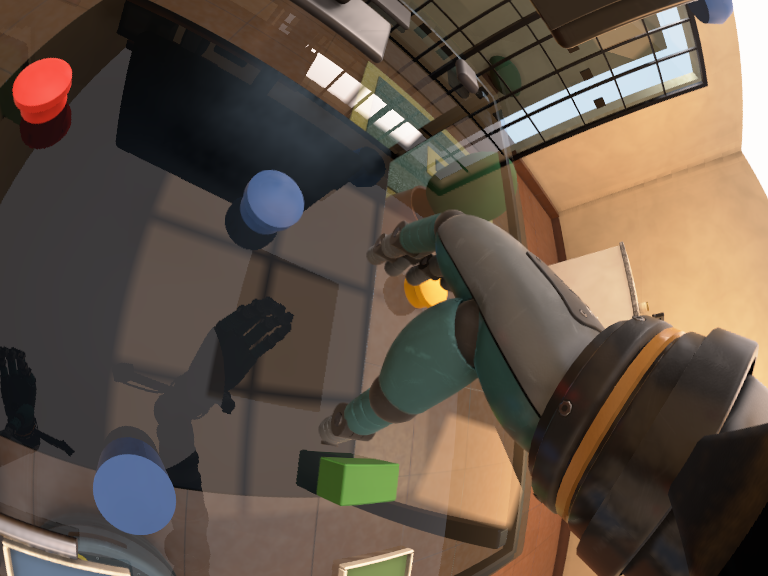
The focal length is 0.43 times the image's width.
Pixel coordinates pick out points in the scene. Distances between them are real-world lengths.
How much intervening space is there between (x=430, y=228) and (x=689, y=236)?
160.97 inches

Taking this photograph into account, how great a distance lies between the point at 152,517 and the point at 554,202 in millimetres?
4484

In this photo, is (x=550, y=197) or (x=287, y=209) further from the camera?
(x=550, y=197)

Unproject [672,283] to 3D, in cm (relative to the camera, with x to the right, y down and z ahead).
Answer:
(304.5, -4.7, 252.4)

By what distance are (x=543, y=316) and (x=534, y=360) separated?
0.013 m

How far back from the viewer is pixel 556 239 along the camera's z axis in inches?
149.75

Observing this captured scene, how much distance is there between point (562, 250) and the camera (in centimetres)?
369.3

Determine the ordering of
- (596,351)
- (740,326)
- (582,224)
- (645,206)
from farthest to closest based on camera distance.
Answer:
(582,224)
(645,206)
(740,326)
(596,351)

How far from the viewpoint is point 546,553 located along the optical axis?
7.025ft

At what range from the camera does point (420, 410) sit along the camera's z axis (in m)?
0.115

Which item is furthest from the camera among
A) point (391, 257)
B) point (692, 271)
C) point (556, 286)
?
point (692, 271)

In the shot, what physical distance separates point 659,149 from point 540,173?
152.7 centimetres

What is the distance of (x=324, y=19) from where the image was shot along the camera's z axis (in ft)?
1.244

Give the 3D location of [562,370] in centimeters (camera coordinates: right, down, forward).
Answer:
(4.2, 2.0, 6.8)

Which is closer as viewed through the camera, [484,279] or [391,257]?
[484,279]

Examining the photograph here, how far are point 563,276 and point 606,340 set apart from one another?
3.148 metres

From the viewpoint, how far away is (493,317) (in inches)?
3.45

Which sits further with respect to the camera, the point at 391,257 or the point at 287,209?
the point at 287,209

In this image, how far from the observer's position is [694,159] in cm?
242.2

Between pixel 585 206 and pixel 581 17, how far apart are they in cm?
403.1

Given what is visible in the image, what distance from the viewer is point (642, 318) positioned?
0.203 ft

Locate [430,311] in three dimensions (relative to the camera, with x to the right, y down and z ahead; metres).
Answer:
(0.015, 0.008, 0.106)

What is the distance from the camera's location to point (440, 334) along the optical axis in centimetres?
9.8
